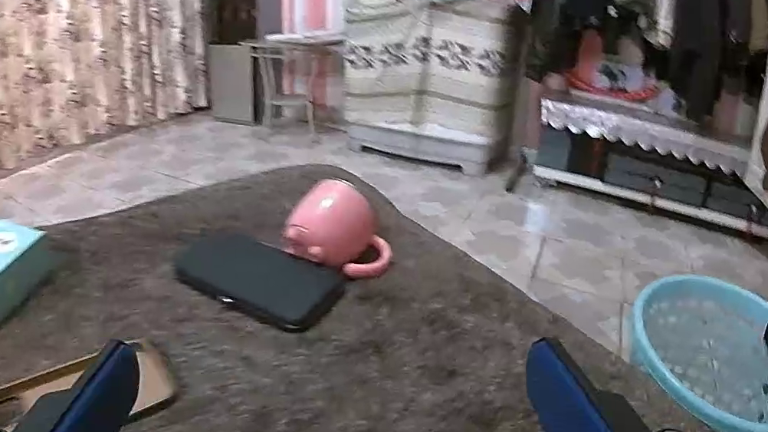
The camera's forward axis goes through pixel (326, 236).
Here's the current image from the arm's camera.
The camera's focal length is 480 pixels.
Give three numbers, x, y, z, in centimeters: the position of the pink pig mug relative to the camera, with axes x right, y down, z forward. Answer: (0.2, 1.4, 43.4)
